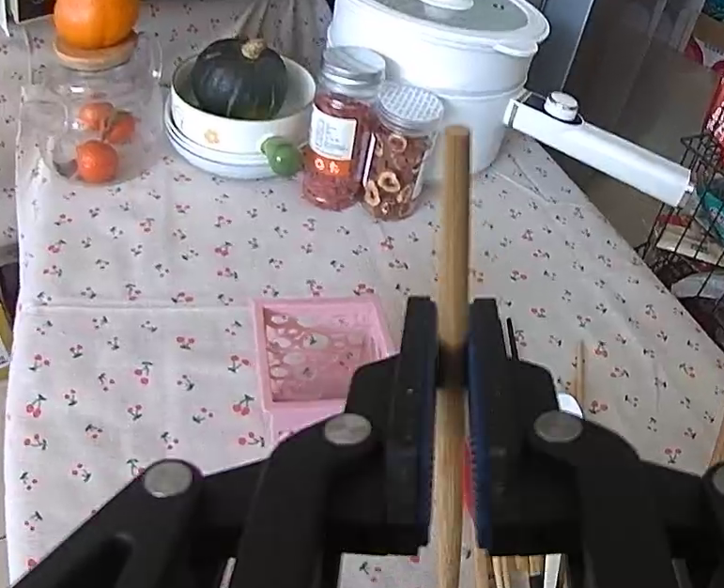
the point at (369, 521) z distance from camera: 8 cm
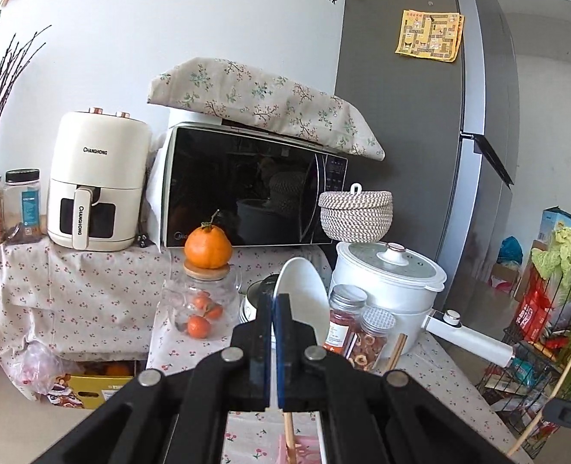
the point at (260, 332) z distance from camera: 10 cm
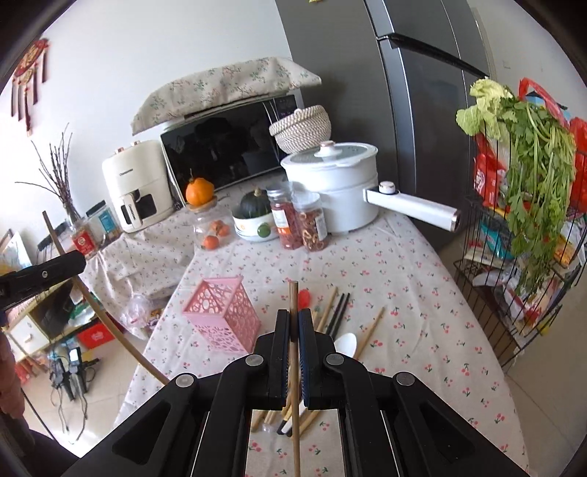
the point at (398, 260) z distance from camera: 41 cm
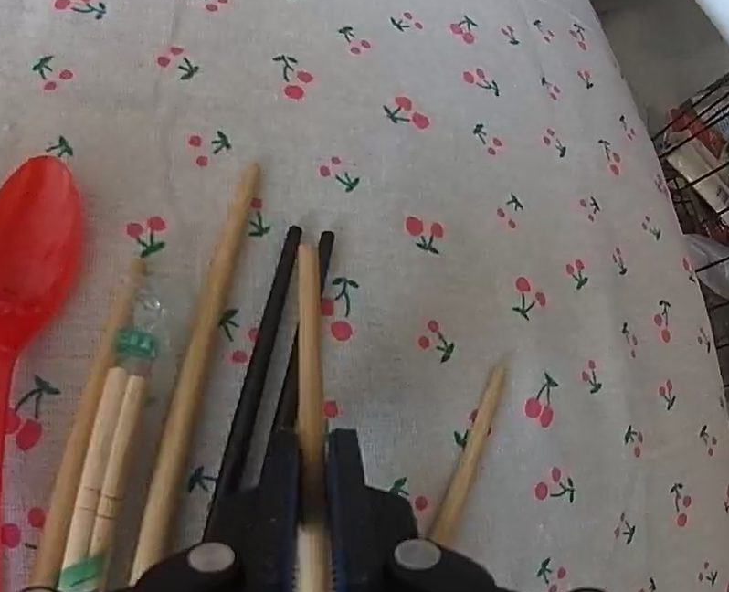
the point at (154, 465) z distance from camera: 12 cm
